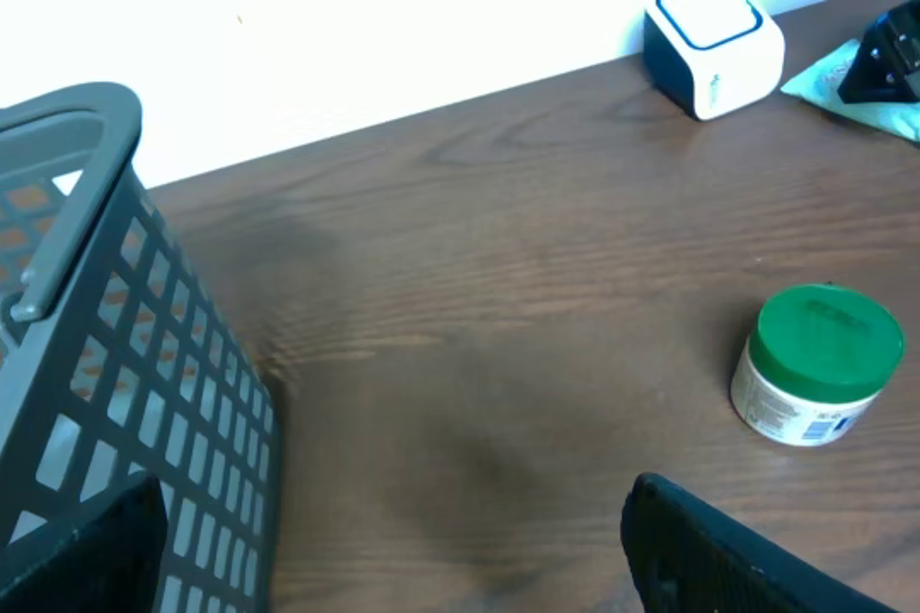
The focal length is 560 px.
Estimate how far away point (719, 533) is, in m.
0.070
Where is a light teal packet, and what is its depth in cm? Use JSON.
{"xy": [898, 118], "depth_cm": 45.6}
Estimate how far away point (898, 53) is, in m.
0.392
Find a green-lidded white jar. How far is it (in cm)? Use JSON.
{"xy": [822, 355], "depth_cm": 29.4}
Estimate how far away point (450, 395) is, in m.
0.442
